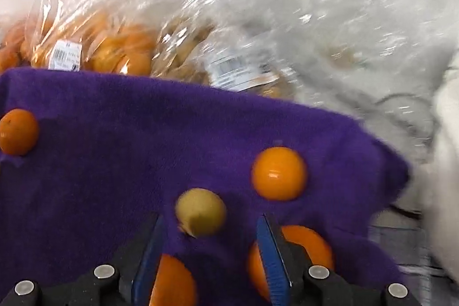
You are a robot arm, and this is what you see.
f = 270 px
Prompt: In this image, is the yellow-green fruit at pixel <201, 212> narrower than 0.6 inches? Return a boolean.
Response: False

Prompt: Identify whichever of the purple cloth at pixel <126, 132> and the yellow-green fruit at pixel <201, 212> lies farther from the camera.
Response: The purple cloth.

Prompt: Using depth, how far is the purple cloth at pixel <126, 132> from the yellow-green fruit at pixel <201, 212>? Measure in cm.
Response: 10 centimeters.

